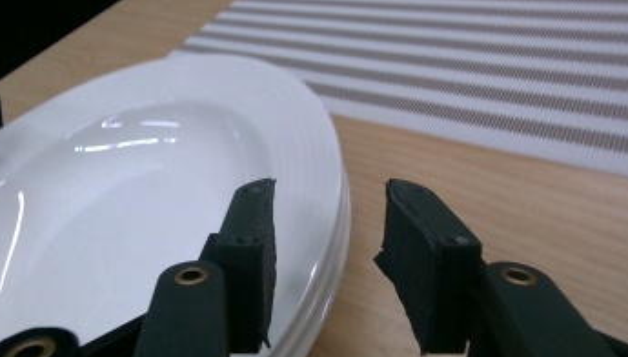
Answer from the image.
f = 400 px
how far away is pixel [352, 110] from the camera in this shot
Tell me briefly.
Answer: It's about 24.6 centimeters away.
how far is it pixel [352, 110] to pixel [317, 257]
Tell me briefly.
Answer: roughly 13.9 centimeters
Which is nearer in depth, pixel [386, 88] or pixel [532, 234]? Tell me briefly.
Answer: Going with pixel [532, 234].
From where this photo was taken, how far away is pixel [577, 215]? Tell me briefly.
Answer: It's about 17.1 centimeters away.
So how far away from us is pixel [270, 237] in this picture? Tell me briefly.
Answer: Approximately 8.3 centimeters.
is pixel [317, 257] further away than 5 centimeters from cam
True or false?
Answer: True.
Give the depth of pixel [596, 163] relative to the camera. Tell me briefly.
Answer: About 18.6 centimeters from the camera.
How far is pixel [532, 234] away from pixel [386, 88]? Tell me briefly.
Answer: I get 12.5 centimeters.
